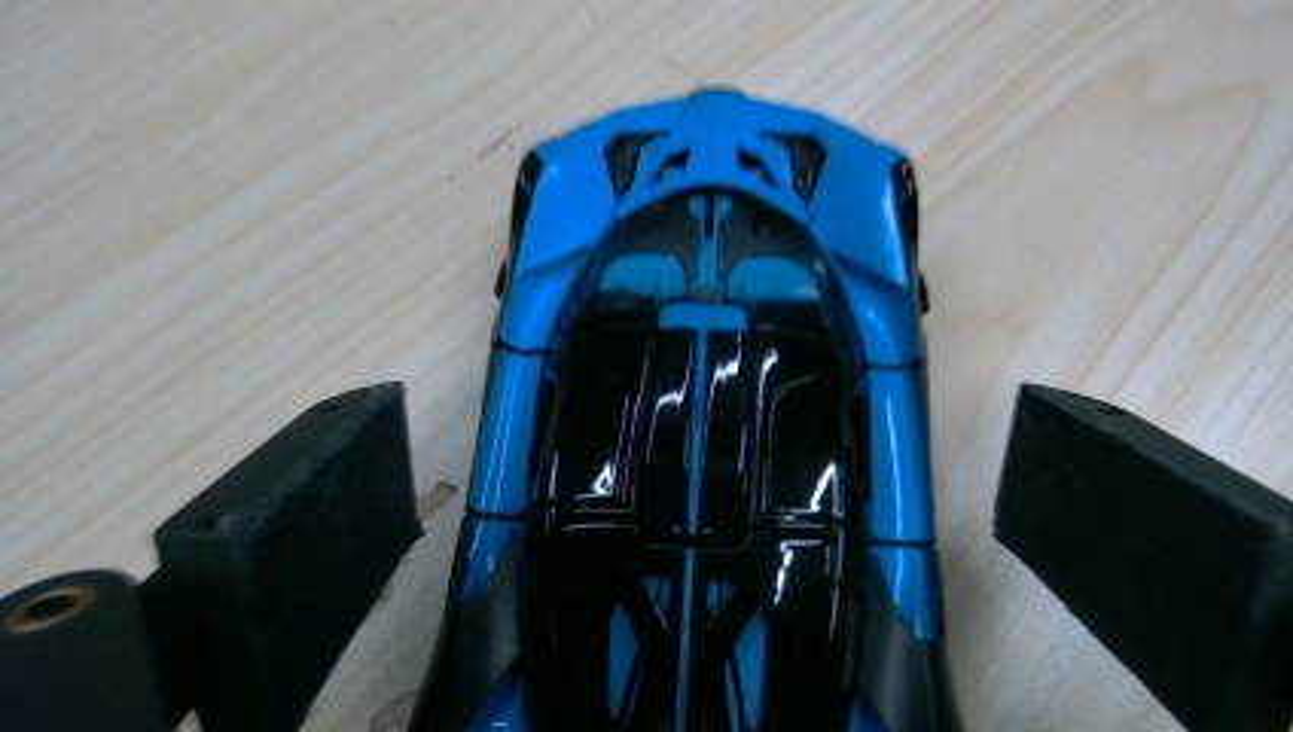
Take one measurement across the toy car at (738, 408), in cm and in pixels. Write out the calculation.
True size ≈ 5.3 cm
Opposite edges: (483, 408), (925, 408)
Apparent size = 925 - 483 = 442 px
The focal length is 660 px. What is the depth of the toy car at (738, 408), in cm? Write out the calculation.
Distance = focal length * true size / apparent size = 660 * 5.3 / 442 = 7.9 cm
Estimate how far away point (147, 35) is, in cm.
17.9
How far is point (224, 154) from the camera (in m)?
0.157
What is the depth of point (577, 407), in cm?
8.0
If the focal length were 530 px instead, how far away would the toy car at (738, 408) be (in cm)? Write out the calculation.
Distance = focal length * true size / apparent size = 530 * 5.3 / 442 = 6.4 cm
